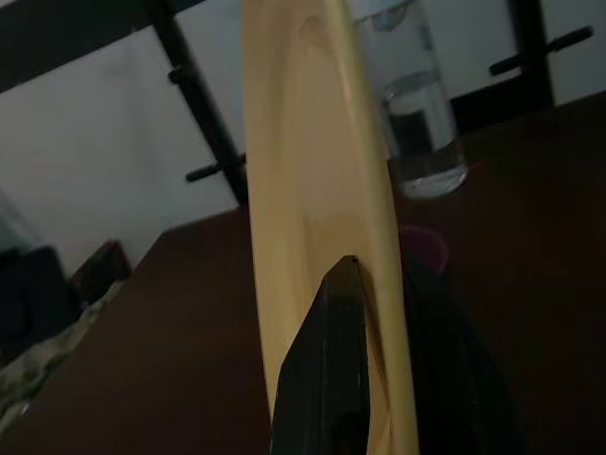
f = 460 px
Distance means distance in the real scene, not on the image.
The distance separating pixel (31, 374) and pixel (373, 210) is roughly 119.0 centimeters.
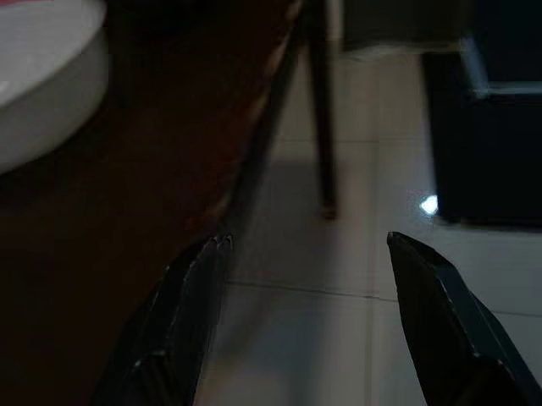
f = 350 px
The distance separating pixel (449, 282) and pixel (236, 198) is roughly 13.0 centimeters.
